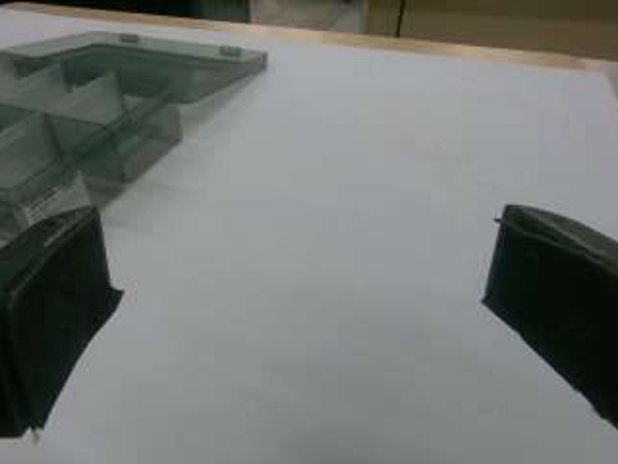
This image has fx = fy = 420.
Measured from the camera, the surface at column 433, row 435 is 143 millimetres away.
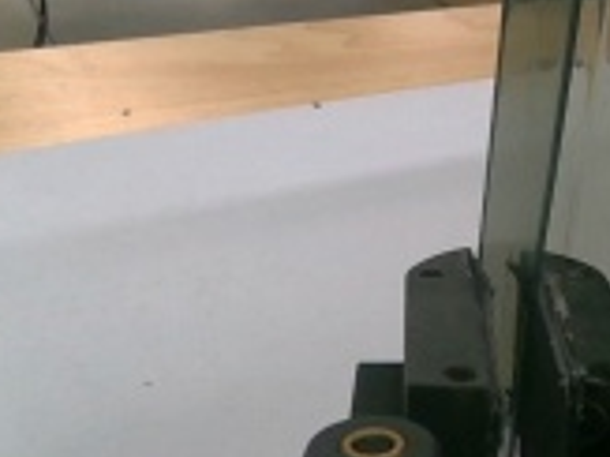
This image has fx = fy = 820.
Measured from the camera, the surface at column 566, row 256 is 108 millimetres away.
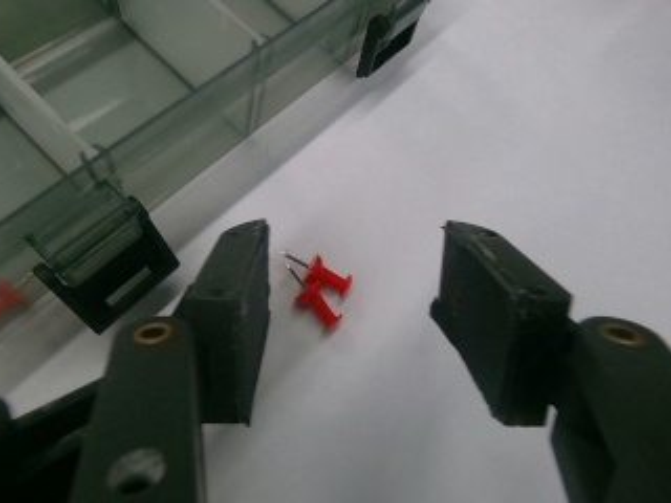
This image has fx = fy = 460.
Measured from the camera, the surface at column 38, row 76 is 135 millimetres away.
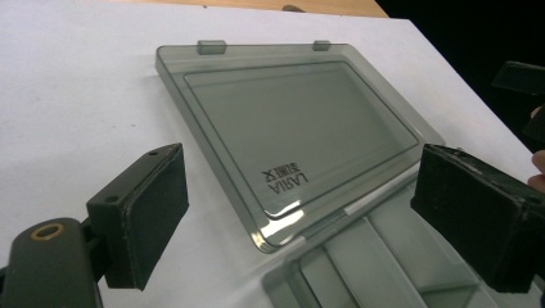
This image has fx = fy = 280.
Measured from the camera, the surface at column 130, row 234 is 66 millimetres away.
